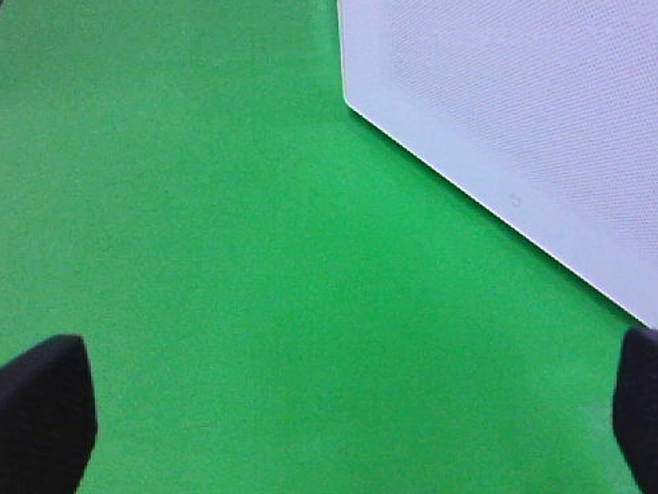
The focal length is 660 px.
[request] How far is the surface at (98, 387) from me, looking through this camera?
[reply] 0.416 m
[request] How much farther into the scene does the surface at (16, 6) lie than the surface at (169, 213)?
[reply] 0.182 m
[request] From the camera's point of view, which is nearer: the surface at (431, 237) or the surface at (581, 482)?
[reply] the surface at (581, 482)
[request] Tell me the distance between the camera and the surface at (285, 237).
[reply] 0.474 m
